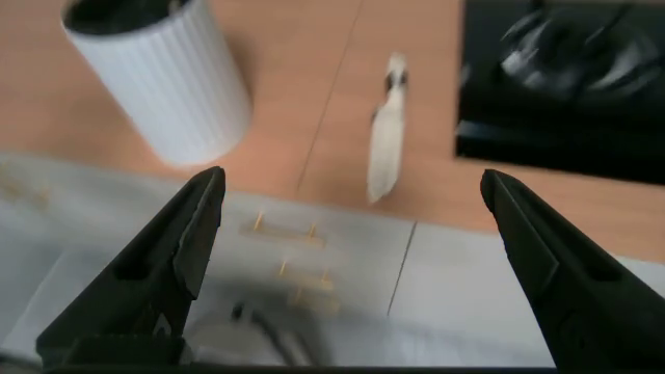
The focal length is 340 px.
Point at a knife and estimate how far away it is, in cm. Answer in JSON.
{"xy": [387, 140], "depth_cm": 43.2}
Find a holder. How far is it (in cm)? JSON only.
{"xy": [161, 84], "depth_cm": 34.8}
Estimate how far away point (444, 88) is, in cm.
48.6
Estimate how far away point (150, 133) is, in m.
0.40
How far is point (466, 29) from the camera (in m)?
0.55
